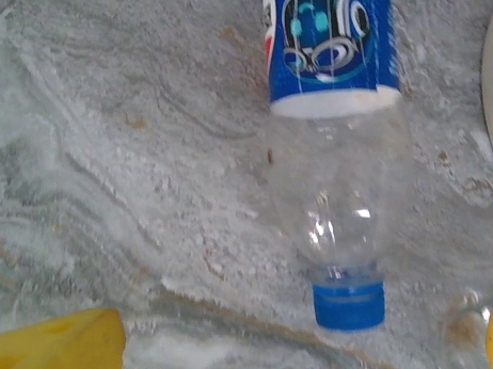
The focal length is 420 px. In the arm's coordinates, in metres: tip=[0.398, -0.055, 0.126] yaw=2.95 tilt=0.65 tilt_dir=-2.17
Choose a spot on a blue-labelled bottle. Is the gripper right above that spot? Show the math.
Blue-labelled bottle: pixel (330, 97)
Going straight down, the gripper lands at: (235, 279)
Offset right in the image ~ 0.027 m
Offset up in the image ~ 0.073 m
Image right, in the arm's axes = (cos(yaw), sin(yaw)) = (cos(2.95), sin(2.95)) = (-0.982, 0.190)
Image up, in the arm's axes = (-sin(yaw), cos(yaw)) = (-0.190, -0.982)
Move = offset right * image right + offset up * image up = 0.027 * (-0.982, 0.190) + 0.073 * (-0.190, -0.982) = (-0.040, -0.067) m
New position = tip + move = (0.398, -0.055) + (-0.040, -0.067) = (0.358, -0.122) m
Length of the move = sqrt((-0.040)**2 + (-0.067)**2) = 0.078 m
Lined up (within 0.02 m)? 0.078 >= 0.02, so no
